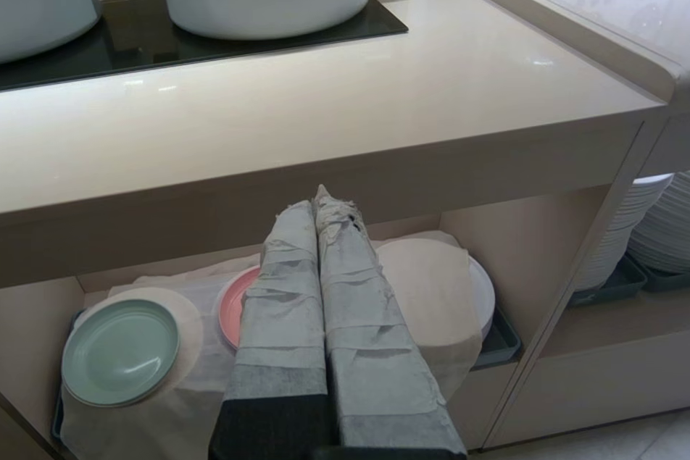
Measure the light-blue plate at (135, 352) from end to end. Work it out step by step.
Physical span: about 18.9 cm
Opposite edges: (64, 352), (177, 352)
Span in pixels = 177 - 64 = 113 px
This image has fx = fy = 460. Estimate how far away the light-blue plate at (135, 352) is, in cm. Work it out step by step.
Distance from the camera = focal length * physical span / span in pixels = 460 * 18.9 / 113 = 76.9 cm
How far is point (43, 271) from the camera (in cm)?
45.6
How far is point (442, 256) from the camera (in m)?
0.886
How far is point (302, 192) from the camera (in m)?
0.441
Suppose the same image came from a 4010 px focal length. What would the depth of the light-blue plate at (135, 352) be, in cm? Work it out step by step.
Distance from the camera = focal length * physical span / span in pixels = 4010 * 18.9 / 113 = 670.7 cm
